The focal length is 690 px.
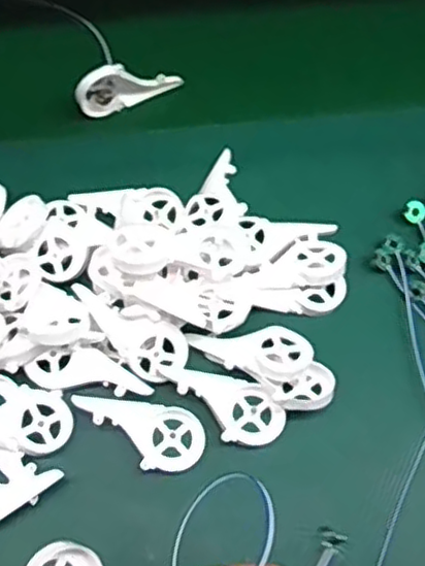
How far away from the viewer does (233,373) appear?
0.501 metres

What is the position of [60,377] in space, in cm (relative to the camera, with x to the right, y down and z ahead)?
(-10.9, 6.8, 48.4)

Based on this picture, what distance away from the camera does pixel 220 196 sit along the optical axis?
1.835 ft

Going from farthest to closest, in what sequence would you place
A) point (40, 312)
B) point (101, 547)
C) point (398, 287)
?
point (398, 287) > point (40, 312) > point (101, 547)

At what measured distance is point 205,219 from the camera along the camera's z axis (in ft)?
1.787

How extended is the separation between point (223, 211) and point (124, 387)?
16.1cm

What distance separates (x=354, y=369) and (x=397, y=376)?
0.032 meters

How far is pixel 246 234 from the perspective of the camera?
546 mm

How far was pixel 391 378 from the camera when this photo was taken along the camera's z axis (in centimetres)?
52.3

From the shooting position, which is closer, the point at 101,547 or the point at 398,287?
the point at 101,547

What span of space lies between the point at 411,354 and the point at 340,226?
11.8cm

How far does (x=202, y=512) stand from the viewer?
1.513ft

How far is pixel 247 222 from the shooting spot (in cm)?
55.5

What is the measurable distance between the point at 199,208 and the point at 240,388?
0.485ft

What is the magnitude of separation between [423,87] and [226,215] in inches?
8.77

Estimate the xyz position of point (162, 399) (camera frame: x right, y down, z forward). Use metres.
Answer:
(-0.036, 0.083, 0.486)

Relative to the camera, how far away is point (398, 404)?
1.682 ft

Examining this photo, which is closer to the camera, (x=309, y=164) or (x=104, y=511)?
(x=104, y=511)

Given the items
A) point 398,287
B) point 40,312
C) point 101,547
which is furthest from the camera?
point 398,287

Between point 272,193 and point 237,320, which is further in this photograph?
point 272,193

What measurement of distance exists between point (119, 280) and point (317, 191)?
194 millimetres

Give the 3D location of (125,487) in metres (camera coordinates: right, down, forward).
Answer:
(-0.060, 0.140, 0.460)

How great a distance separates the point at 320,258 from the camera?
0.531 metres
